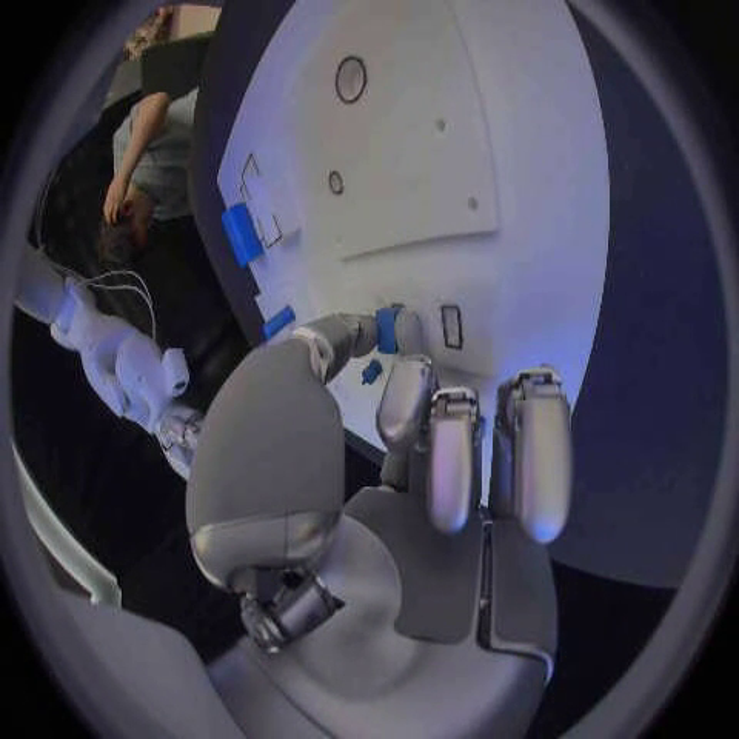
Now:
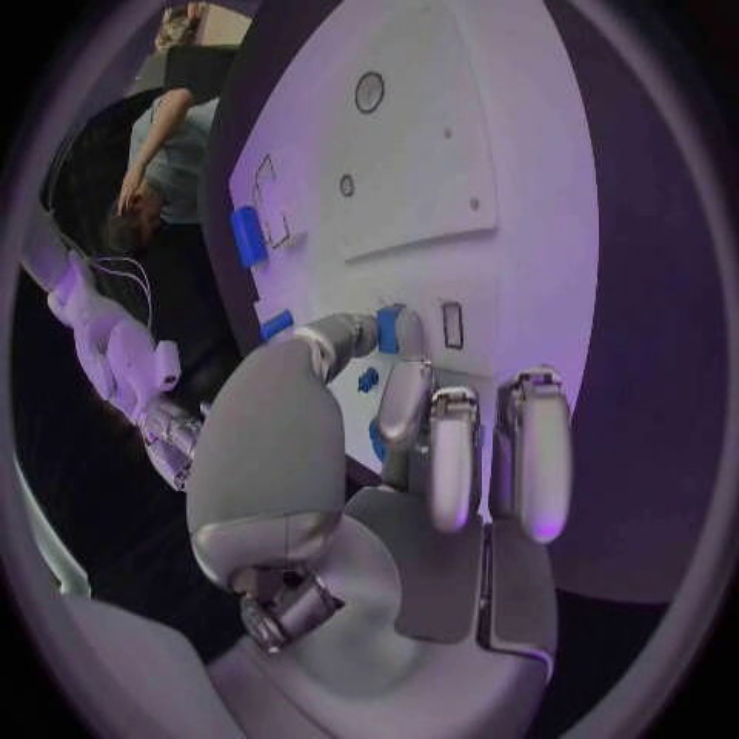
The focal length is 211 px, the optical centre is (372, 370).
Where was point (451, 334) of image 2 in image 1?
[451, 335]
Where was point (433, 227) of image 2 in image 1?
[429, 227]
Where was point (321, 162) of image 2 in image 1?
[307, 158]
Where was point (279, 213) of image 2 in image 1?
[269, 213]
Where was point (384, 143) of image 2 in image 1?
[371, 137]
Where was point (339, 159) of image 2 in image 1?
[325, 155]
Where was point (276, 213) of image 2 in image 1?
[266, 213]
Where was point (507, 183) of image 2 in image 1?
[509, 181]
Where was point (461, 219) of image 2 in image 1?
[458, 220]
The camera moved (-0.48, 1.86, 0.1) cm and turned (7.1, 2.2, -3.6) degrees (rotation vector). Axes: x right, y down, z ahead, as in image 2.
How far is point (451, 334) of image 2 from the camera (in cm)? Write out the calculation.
In image 1: (451, 335)
Lens distortion: small
With the camera's turn undone = (451, 335) rotated by (-7.1, -2.2, 3.6) degrees = (442, 366)
Shift in y = 366 - 334 = 32 px
Pixels from centre = 366 - 370 = -4 px
Depth = (focal length · move down - pixels from centre · move ahead) / shift = (211 · 1.86 - (-4) · 0.1) / 32 = (392.46 - (-0.4)) / 32 = 392.86 / 32 = 12.3 cm
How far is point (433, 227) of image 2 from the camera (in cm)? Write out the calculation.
In image 1: (429, 227)
Lens distortion: too large to triangulate
Depth ≈ 10.3 cm
